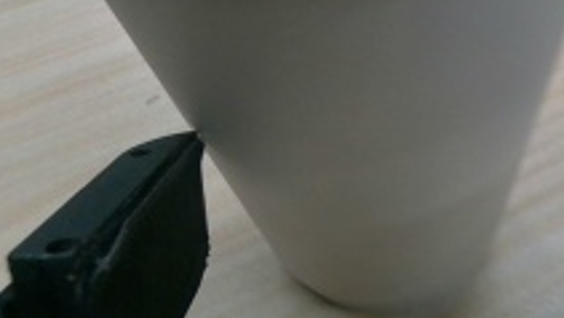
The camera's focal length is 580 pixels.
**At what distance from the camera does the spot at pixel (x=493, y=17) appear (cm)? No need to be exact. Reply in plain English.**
It's about 6 cm away.

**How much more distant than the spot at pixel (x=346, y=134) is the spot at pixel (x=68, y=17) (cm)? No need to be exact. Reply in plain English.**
It's 16 cm deeper.

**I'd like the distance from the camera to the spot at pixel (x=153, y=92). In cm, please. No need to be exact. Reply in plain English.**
That's 21 cm.

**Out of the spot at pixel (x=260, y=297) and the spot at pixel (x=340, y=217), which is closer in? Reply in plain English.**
It's the spot at pixel (x=340, y=217).

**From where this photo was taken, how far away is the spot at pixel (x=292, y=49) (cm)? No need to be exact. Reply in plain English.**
About 7 cm from the camera.

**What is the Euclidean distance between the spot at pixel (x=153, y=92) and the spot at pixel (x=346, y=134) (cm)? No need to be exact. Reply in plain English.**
Just about 14 cm.

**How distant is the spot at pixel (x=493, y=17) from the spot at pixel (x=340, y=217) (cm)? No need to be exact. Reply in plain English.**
~5 cm

